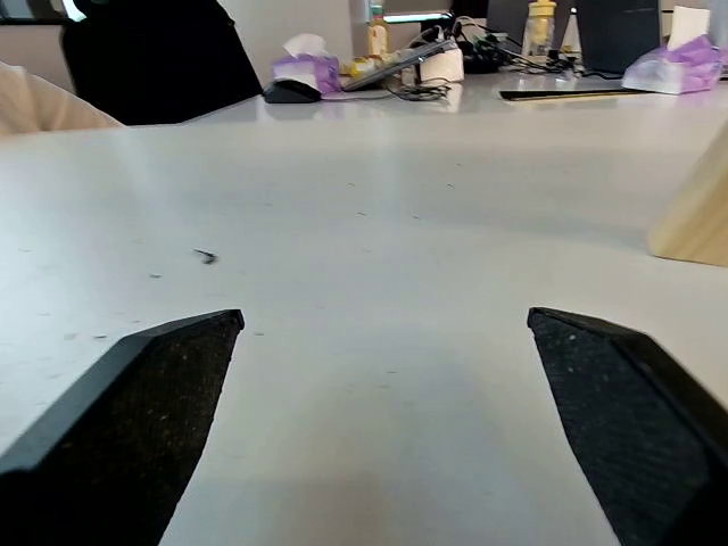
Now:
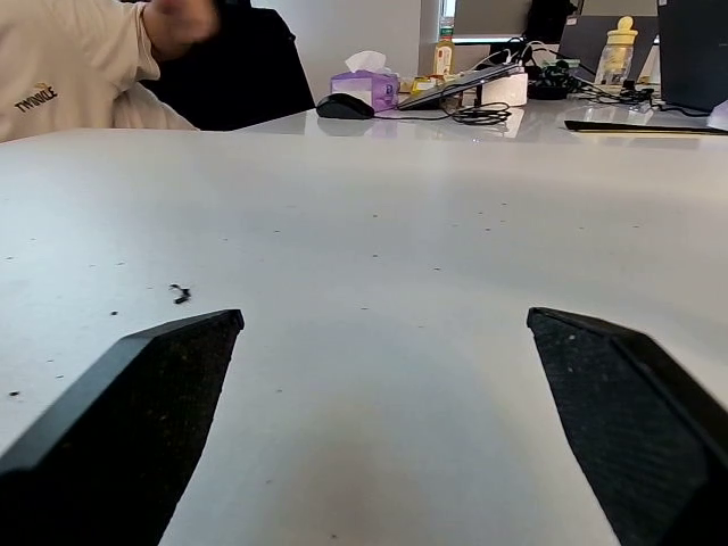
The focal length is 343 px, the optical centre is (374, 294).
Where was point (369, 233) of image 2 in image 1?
[344, 201]
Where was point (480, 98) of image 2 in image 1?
[419, 75]
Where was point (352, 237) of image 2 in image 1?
[330, 205]
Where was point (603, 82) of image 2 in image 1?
[530, 53]
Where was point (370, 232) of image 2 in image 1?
[345, 200]
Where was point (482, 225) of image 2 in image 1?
[441, 185]
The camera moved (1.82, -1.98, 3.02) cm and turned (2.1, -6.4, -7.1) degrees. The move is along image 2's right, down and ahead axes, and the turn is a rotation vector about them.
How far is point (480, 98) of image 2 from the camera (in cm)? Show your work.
In image 1: (419, 75)
Lens distortion: small
Without the rotation = (419, 75) rotated by (-2.1, 6.4, 7.1) degrees = (483, 97)
Parallax in x = 483 - 480 = 3 px, too small to triangulate
Depth by eye ~ 69.8 cm
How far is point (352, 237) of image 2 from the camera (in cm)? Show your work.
In image 1: (330, 205)
Lens distortion: small
Without the rotation = (330, 205) rotated by (-2.1, 6.4, 7.1) degrees = (379, 216)
Parallax in x = 379 - 352 = 27 px
Pixels from centre = 379 - 374 = 5 px
Depth = (focal length * move right - pixels from centre * move ahead) / parallax = (343 * 1.82 - 5 * 3.02) / 27 = (624.26 - 15.1) / 27 = 609.16 / 27 = 22.6 cm
